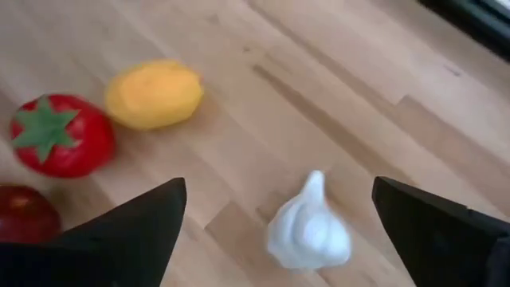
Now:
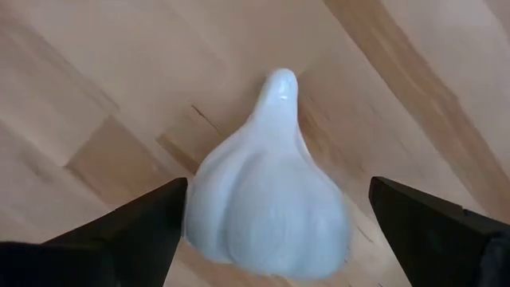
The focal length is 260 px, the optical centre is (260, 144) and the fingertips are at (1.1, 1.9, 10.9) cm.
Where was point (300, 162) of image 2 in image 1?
[324, 208]
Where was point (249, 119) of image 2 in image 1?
[300, 192]
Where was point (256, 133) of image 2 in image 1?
[303, 196]
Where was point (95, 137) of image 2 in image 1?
[223, 210]
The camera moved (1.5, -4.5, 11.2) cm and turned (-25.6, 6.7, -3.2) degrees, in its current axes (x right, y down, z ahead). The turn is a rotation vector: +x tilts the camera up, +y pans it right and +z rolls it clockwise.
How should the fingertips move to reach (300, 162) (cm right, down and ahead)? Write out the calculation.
Match in image 1: (324, 208)
Lens distortion: small
Corrected for the turn = (324, 208) rotated by (25.6, -6.7, 3.2) degrees = (291, 92)
Shift in y = 92 − 162 = -70 px
Pixels from centre = 92 − 144 = -52 px
Depth = (focal length × move down − pixels from centre × move ahead) ÷ shift = (260 × (-4.5) − (-52) × 11.2) ÷ (-70) = (-1170 − (-582.4)) ÷ (-70) = -587.6 ÷ (-70) = 8.4 cm
Right of the camera = (x − centre x) × depth ÷ focal length = (300 − 260) × 8.4 ÷ 260 = 1.3 cm
Down from the camera = (y − centre y) × depth ÷ focal length = (162 − 144) × 8.4 ÷ 260 = 0.6 cm
Offset = (right, down, depth) − fingertips = (1.3, 0.6, 8.4) − (1.1, 1.9, 10.9) = (0.2, -1.3, -2.5) cm
Would the fingertips close on that exact spot? no
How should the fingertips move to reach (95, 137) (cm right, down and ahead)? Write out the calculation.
Match in image 1: (223, 210)
Lens distortion: small
Corrected for the turn = (223, 210) rotated by (25.6, -6.7, 3.2) degrees = (191, 89)
Shift in x = 191 − 95 = 96 px
Pixels from centre = 191 − 260 = -69 px
Depth = (focal length × move right − pixels from centre × move ahead) ÷ shift = (260 × 1.5 − (-69) × 11.2) ÷ 96 = (390 − (-772.8)) ÷ 96 = 1162.8 ÷ 96 = 12.1 cm
Right of the camera = (x − centre x) × depth ÷ focal length = (95 − 260) × 12.1 ÷ 260 = -7.7 cm
Down from the camera = (y − centre y) × depth ÷ focal length = (137 − 144) × 12.1 ÷ 260 = -0.3 cm
Offset = (right, down, depth) − fingertips = (-7.7, -0.3, 12.1) − (1.1, 1.9, 10.9) = (-8.8, -2.2, 1.2) cm
Would the fingertips close on that exact spot? no
